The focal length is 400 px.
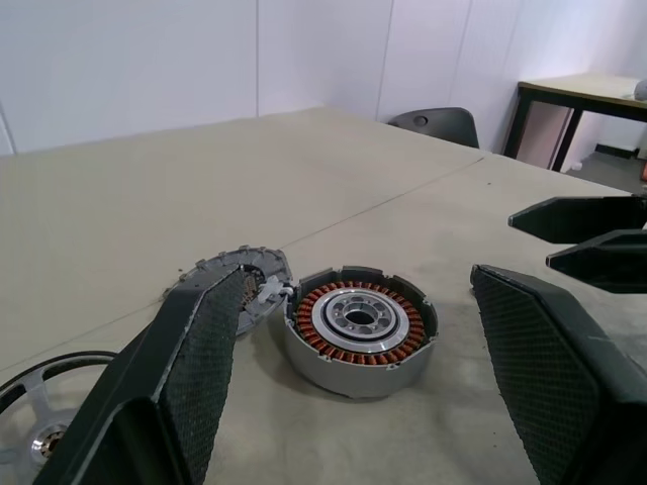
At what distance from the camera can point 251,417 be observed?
17.8 cm

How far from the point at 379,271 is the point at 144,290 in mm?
151

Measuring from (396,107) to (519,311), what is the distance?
2.922 feet

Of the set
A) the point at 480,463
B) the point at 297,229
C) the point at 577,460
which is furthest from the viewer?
the point at 297,229

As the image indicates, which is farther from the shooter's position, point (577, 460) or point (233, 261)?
point (233, 261)

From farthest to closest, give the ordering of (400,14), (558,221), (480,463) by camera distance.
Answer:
1. (400,14)
2. (558,221)
3. (480,463)

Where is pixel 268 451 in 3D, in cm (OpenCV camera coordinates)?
(-2.2, 8.5, 16.5)

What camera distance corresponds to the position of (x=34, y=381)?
177 millimetres

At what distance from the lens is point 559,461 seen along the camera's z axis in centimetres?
6.7

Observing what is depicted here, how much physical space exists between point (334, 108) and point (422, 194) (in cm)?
43.9

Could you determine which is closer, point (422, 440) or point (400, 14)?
point (422, 440)

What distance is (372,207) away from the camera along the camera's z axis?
383 millimetres

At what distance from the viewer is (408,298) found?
0.234 m

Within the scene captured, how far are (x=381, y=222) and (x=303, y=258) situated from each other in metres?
0.097

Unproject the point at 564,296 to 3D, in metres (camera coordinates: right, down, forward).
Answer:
(0.046, 0.009, 0.075)

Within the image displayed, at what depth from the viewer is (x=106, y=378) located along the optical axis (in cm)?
6.1

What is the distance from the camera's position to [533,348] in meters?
0.075

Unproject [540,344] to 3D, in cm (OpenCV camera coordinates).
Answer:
(4.0, 1.7, 7.2)

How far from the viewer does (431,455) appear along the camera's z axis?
0.562ft

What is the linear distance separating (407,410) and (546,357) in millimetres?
134

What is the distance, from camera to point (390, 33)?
818 mm

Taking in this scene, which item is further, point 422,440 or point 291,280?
point 291,280

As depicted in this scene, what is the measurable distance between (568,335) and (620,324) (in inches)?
9.57
